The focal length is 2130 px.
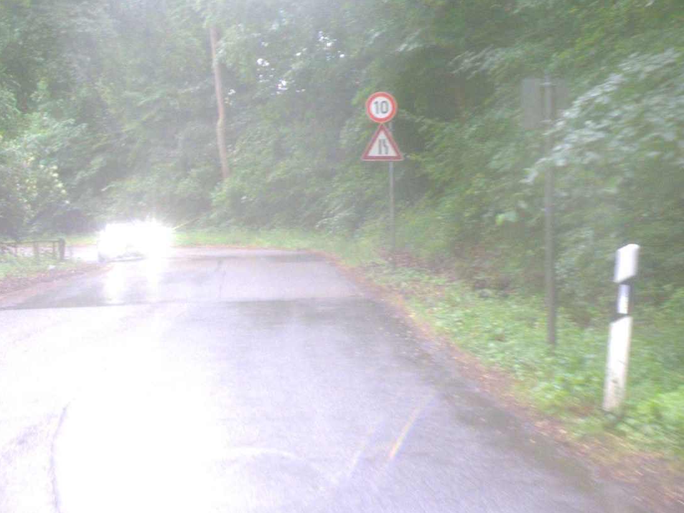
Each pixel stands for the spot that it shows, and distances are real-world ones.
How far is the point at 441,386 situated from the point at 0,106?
167 feet

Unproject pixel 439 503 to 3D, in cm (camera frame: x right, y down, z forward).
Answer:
(49, 121, 1059)

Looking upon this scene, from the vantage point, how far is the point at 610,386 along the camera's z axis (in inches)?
581

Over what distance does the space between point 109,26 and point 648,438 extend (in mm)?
51550

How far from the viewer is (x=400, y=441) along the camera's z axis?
44.6 ft

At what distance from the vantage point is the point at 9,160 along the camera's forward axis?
55.4 metres

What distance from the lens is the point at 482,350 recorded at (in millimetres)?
21120

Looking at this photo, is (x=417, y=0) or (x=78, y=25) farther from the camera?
(x=78, y=25)

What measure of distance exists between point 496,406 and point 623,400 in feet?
5.04

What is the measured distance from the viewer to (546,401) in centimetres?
1566

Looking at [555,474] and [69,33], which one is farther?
[69,33]

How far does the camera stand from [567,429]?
14082mm

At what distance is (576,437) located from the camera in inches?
537

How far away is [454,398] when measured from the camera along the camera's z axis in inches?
645

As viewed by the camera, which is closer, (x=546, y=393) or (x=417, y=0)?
(x=546, y=393)

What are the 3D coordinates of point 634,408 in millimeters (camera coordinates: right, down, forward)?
(1802, 929, 13143)

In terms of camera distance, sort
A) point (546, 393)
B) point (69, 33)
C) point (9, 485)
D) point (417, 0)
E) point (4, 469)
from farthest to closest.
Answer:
point (69, 33) > point (417, 0) > point (546, 393) > point (4, 469) > point (9, 485)

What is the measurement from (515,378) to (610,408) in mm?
2698

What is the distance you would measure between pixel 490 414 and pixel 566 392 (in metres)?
0.59

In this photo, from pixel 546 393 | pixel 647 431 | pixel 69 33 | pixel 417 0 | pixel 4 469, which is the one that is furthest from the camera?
pixel 69 33

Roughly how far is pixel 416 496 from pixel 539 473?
1168 mm

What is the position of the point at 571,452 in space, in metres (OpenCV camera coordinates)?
(1.40, 1.18, 12.97)

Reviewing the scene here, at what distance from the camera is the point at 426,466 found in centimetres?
1212
